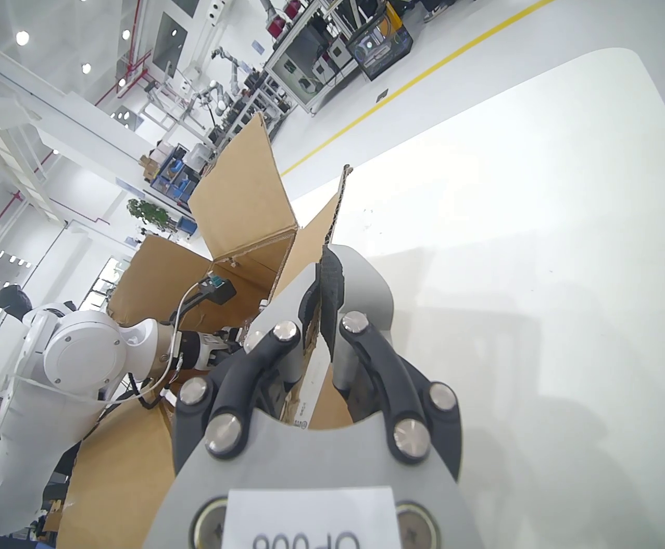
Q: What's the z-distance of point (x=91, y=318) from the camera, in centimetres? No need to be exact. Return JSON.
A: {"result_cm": 26}
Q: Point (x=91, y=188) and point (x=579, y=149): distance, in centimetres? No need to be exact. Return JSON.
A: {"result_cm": 778}
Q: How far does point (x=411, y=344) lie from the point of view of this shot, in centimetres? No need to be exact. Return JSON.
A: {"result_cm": 28}
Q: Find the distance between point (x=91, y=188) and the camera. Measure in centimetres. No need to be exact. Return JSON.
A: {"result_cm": 515}
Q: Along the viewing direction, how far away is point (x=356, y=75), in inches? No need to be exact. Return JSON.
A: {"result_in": 112}
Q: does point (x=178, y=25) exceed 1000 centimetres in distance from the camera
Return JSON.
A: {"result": false}
